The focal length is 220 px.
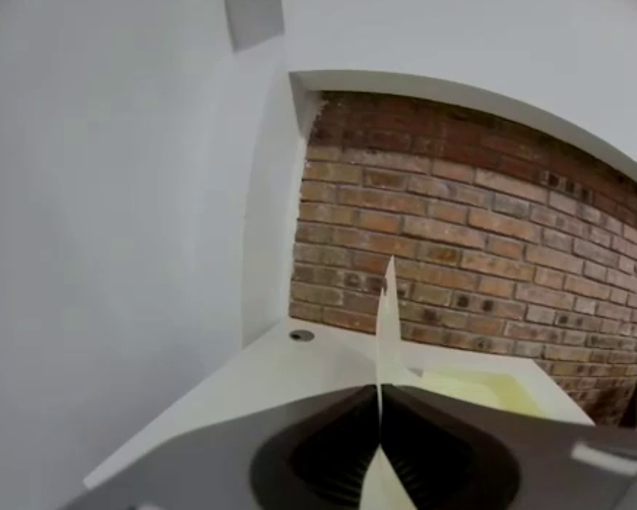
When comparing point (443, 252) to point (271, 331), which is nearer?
point (443, 252)

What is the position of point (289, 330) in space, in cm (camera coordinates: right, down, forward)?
(-8.6, 20.6, 59.7)

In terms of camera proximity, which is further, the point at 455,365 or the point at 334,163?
the point at 334,163

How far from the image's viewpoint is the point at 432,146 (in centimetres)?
51.7

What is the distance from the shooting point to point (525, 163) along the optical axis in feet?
1.404

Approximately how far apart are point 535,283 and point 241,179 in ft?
2.672

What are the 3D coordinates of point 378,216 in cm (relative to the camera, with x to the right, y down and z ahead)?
(15.8, -10.7, 57.6)

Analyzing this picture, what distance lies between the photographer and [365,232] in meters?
0.590

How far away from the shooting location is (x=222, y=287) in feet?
1.632

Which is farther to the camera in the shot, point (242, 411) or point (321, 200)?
point (321, 200)

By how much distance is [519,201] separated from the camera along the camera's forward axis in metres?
0.443

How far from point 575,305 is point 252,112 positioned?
1.042 meters

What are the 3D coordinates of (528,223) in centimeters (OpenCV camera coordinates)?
(57.0, -10.7, 43.6)

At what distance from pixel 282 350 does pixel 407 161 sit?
0.580 meters

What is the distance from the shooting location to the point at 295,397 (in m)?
0.342

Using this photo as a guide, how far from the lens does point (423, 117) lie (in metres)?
0.518

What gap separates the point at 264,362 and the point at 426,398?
16.89 inches

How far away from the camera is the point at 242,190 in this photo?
0.470 m

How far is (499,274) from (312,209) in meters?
0.564

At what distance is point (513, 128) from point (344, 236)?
592 millimetres

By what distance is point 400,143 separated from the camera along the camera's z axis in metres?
0.545
